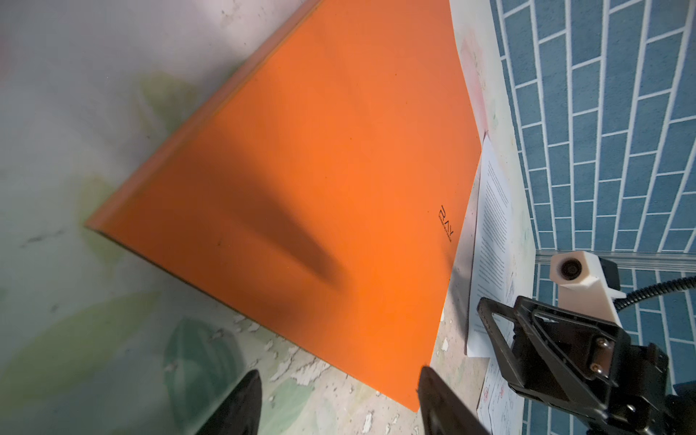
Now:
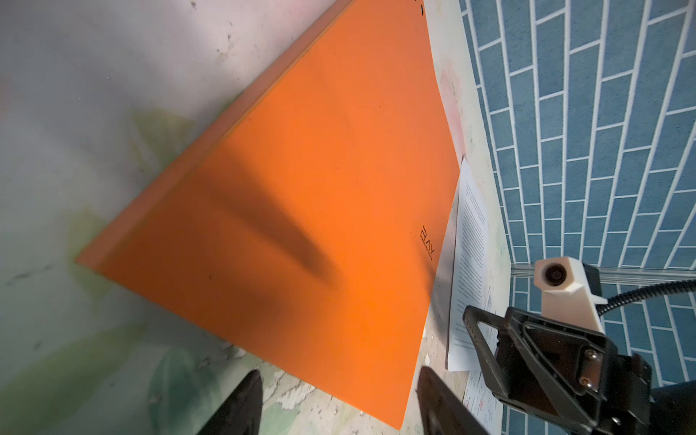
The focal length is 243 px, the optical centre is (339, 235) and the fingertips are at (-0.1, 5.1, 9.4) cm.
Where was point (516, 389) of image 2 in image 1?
[532, 379]
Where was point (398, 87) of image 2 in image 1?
[415, 55]
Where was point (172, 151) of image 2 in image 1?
[178, 117]
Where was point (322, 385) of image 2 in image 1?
[337, 365]
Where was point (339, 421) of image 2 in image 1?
[355, 400]
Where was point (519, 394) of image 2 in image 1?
[535, 384]
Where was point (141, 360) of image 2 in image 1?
[156, 327]
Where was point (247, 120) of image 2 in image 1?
[247, 86]
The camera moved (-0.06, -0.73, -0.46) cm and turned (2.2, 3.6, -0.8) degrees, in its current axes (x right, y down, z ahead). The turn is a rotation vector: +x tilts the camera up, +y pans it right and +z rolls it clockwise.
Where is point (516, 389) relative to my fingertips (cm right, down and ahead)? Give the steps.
In image 1: (532, 379)
Lens distortion: small
Without the rotation = (532, 379) rotated by (-2.2, -3.6, 0.8) degrees = (510, 387)
Disparity in x = 510 - 516 = -6 px, too small to triangulate
Depth: about 19.7 cm
Right of the camera: about 14.5 cm
Down from the camera: about 11.7 cm
Offset = (right, down, depth) - fingertips = (14.5, 11.7, 19.7) - (-0.1, 5.1, 9.4) = (14.6, 6.6, 10.3) cm
Would closing now pinch that exact spot? no
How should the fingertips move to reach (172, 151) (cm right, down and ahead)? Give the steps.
In image 1: (178, 117)
Lens distortion: small
Without the rotation = (178, 117) rotated by (-2.2, -3.6, 0.8) degrees = (160, 121)
Disparity in y = 121 - 151 = -30 px
Pixels from centre = 121 - 235 = -114 px
Depth = (focal length * move down - pixels from centre * move ahead) / disparity = (243 * (-0.73) - (-114) * (-0.46)) / (-30) = (-177.39 - 52.44) / (-30) = -229.83 / (-30) = 7.7 cm
Right of the camera = (x - centre x) * depth / focal length = (172 - 339) * 7.7 / 243 = -5.3 cm
Down from the camera = (y - centre y) * depth / focal length = (151 - 235) * 7.7 / 243 = -2.7 cm
Offset = (right, down, depth) - fingertips = (-5.3, -2.7, 7.7) - (-0.1, 5.1, 9.4) = (-5.2, -7.8, -1.7) cm
Would closing now pinch that exact spot? no
